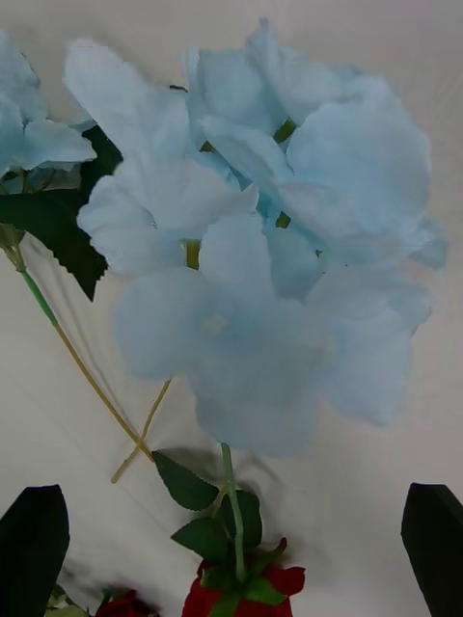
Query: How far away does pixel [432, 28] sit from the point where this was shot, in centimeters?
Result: 15.1cm
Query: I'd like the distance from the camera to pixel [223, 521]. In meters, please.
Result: 0.269m
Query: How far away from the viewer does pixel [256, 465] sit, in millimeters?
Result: 266mm
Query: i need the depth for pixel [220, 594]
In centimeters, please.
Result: 26.2cm
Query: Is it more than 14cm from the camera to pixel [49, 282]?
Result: yep
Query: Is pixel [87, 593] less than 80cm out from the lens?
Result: yep
